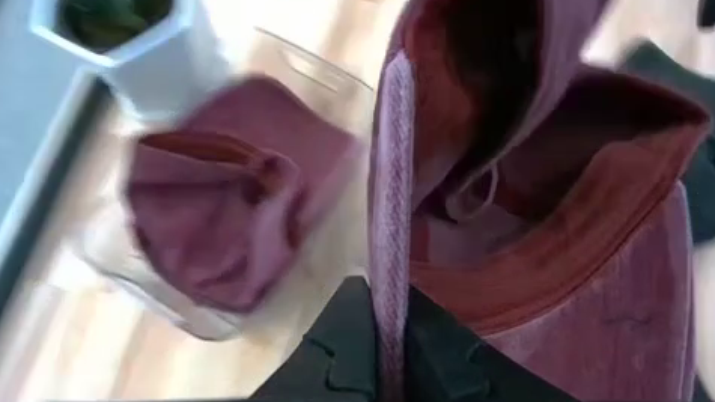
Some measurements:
Along the viewing direction, how far away is the maroon hat at (393,264)?
Options: 8.8 centimeters | 5.2 centimeters
Answer: 8.8 centimeters
Let me know the depth of pixel (637,286).
Options: 18.4 centimeters | 29.6 centimeters
Answer: 18.4 centimeters
How far is pixel (649,312) from pixel (637,286)?
Answer: 1.0 centimeters
Is the camera closer to pixel (309,390) than to pixel (330,225)?
Options: Yes | No
Answer: Yes
